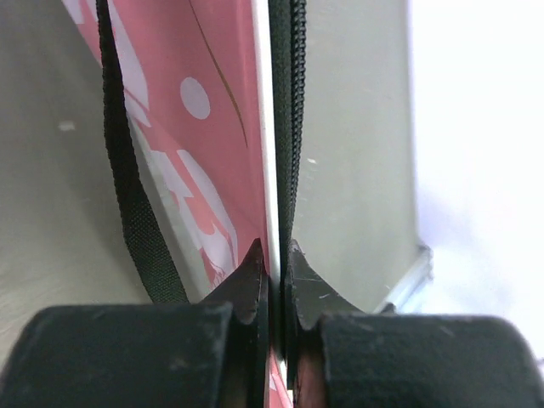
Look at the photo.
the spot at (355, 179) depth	51cm.
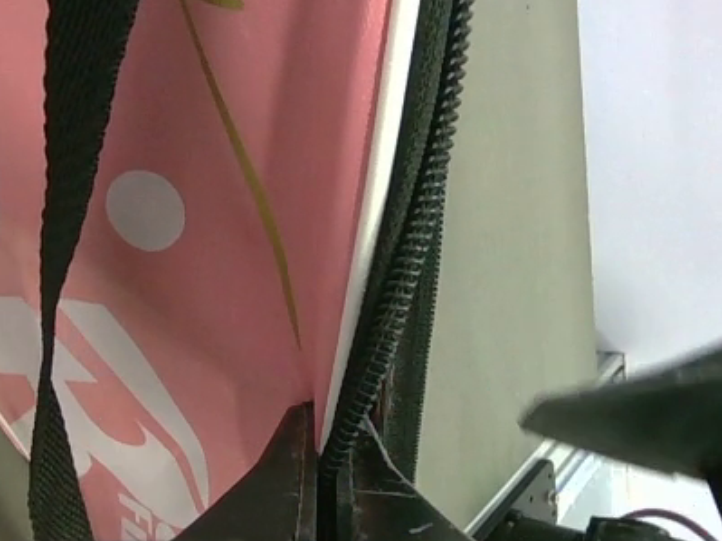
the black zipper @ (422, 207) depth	10cm.
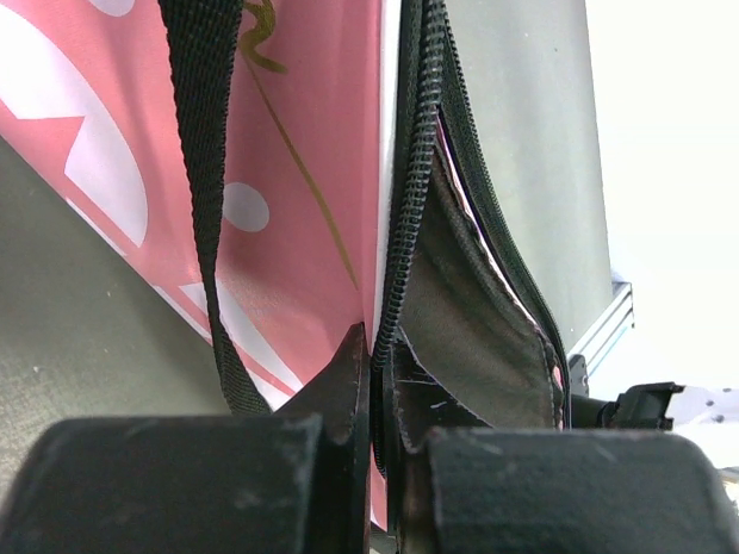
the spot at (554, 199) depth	55cm.
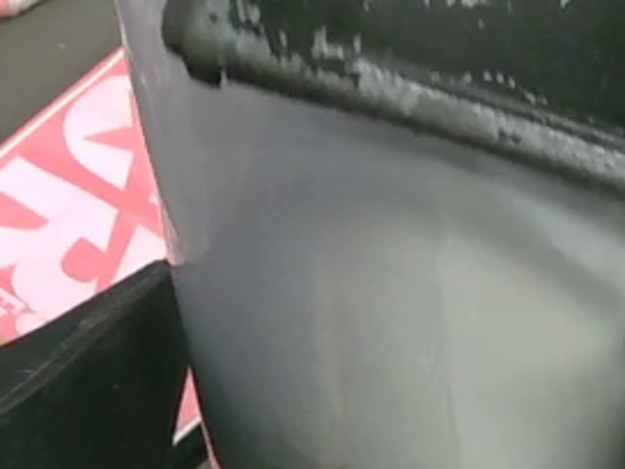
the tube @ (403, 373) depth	10cm.
